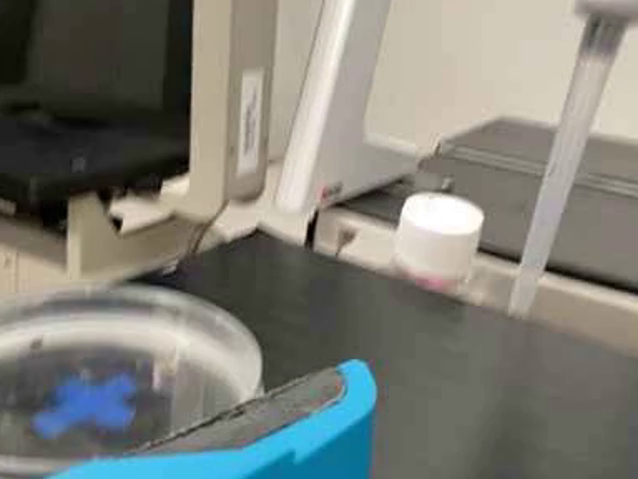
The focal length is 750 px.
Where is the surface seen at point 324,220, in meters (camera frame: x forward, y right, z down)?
(0.424, 0.003, -0.011)

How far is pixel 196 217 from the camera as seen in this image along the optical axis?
392 millimetres

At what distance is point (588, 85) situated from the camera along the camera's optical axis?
33.4 cm

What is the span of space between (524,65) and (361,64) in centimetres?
76.7

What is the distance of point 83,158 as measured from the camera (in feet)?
1.28

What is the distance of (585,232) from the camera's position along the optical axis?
474 mm

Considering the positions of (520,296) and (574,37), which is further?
(574,37)

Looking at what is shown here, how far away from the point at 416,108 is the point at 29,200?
930mm

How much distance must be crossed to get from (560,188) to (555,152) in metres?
0.02

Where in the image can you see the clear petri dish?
(82, 401)

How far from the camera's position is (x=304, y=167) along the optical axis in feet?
1.28

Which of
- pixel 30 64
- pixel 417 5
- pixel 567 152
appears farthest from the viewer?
pixel 417 5

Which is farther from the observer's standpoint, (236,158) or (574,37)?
(574,37)

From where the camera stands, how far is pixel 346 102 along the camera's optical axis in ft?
1.33

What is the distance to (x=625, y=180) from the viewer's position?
65.2cm

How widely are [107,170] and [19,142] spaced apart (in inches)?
2.29

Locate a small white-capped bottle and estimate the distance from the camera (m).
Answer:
[439,233], 0.342 m

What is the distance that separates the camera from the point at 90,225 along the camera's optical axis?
0.39m

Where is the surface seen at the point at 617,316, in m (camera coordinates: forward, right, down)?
(0.383, 0.156, 0.040)
